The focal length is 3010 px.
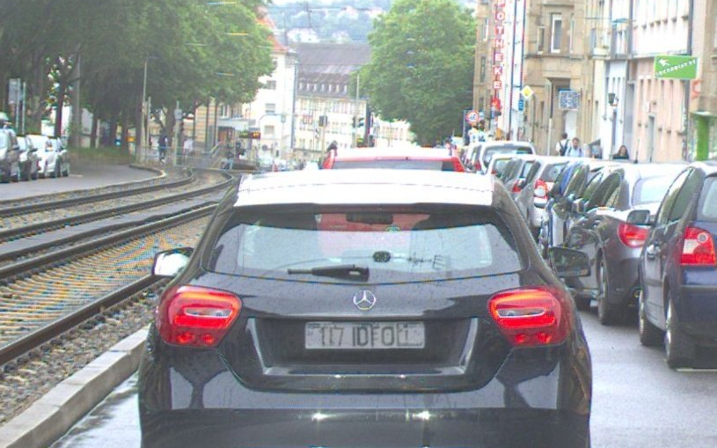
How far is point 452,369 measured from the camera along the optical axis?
36.3 ft

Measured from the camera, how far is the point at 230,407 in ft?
36.4

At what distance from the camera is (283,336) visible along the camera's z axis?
1110cm

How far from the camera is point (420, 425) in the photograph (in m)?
11.0

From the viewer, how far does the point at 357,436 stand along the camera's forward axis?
35.9 ft

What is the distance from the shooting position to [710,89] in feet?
238

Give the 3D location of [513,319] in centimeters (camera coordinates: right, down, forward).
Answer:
(57, 34, 1101)

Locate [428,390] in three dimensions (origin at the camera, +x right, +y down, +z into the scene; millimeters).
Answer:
(254, 604, 11024)

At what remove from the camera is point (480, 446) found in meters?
11.0

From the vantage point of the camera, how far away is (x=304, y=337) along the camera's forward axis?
1111 cm

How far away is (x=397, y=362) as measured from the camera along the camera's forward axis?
11038mm

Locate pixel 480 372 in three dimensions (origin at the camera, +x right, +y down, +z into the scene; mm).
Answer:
(448, 541, 11028)
